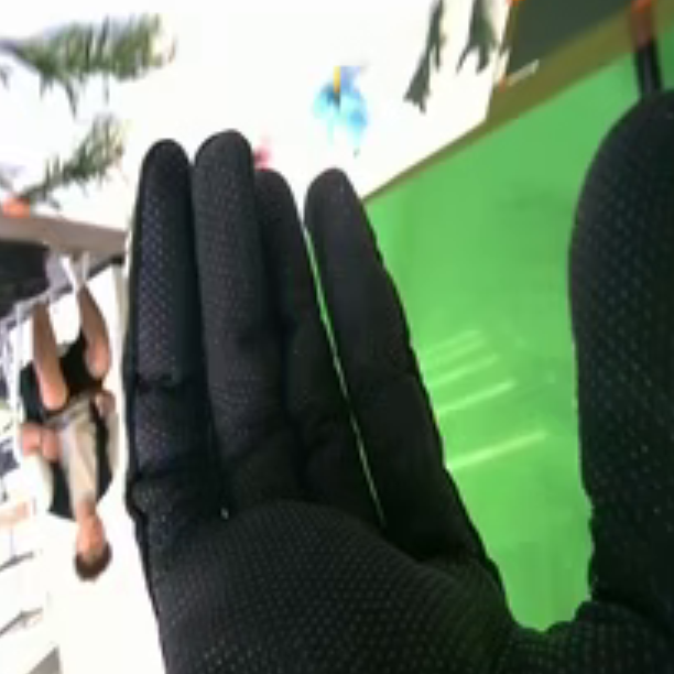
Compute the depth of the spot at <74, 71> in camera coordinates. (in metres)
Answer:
approximately 0.156 metres
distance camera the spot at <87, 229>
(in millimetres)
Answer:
approximately 270 millimetres
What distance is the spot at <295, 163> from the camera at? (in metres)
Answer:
approximately 0.308 metres
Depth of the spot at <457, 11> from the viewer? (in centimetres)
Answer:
approximately 22.9 centimetres
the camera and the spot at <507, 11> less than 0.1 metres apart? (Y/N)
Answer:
N
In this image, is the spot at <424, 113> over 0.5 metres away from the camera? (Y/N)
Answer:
N
